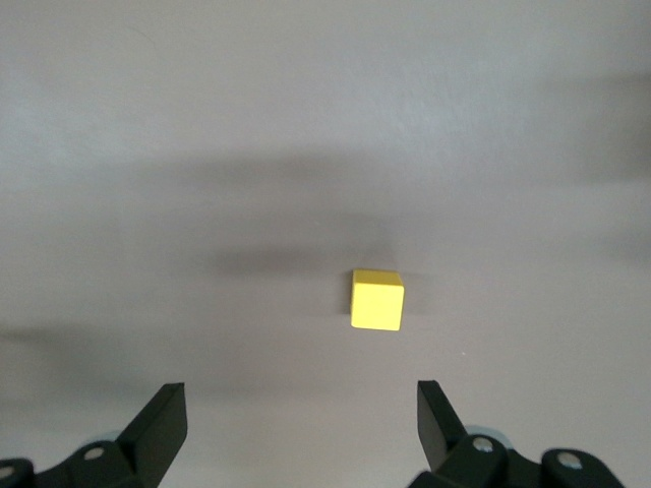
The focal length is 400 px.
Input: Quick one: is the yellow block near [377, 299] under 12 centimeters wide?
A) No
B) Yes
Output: B)
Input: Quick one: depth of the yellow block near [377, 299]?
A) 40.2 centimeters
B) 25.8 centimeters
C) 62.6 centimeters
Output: A)
